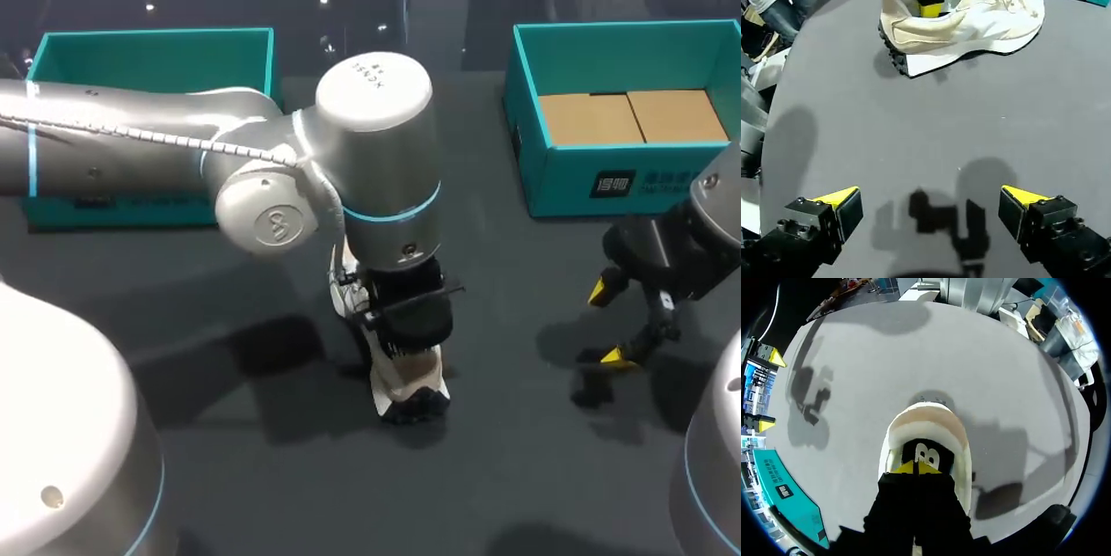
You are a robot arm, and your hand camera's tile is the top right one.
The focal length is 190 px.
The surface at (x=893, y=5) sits 7.1 inches from the camera.
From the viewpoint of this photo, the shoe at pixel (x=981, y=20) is 8.1 inches away.
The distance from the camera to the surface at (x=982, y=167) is 8.8 inches.
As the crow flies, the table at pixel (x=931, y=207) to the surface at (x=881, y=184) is 2.7 inches.
